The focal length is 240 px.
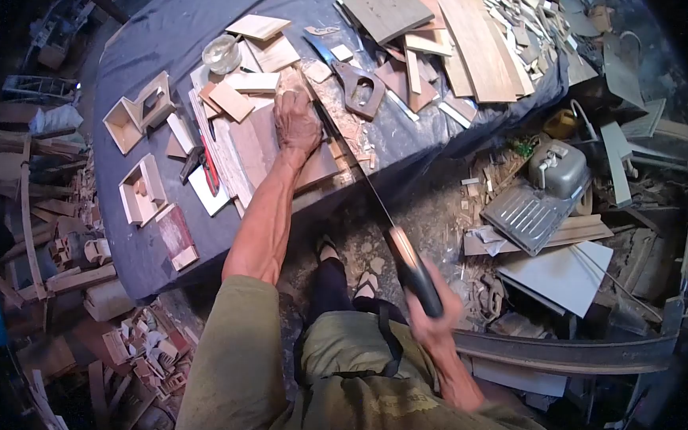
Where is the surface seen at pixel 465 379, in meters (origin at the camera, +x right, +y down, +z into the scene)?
(0.195, 0.260, 0.285)

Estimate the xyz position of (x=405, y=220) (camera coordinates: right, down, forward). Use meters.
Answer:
(0.333, 0.031, 1.283)

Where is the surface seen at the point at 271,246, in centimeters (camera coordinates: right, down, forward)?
(-9.0, 3.9, 28.9)

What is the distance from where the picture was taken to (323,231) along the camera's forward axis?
49.39 inches

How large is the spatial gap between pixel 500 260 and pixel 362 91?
1.27m

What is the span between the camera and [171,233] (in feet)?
1.48

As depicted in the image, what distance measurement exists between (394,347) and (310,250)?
3.030ft

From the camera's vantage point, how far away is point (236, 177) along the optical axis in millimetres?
447

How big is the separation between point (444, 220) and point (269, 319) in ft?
4.09

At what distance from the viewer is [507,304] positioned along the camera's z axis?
1191 millimetres

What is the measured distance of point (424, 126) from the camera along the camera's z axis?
0.49 meters

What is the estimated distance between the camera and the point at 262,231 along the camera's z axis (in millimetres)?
285

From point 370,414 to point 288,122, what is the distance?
423 millimetres

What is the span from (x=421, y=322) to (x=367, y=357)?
0.615 feet

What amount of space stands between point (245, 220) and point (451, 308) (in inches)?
11.40

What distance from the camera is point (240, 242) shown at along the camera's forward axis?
0.26 meters

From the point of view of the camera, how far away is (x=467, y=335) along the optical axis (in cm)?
109.5

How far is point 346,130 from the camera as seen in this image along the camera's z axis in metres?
0.48
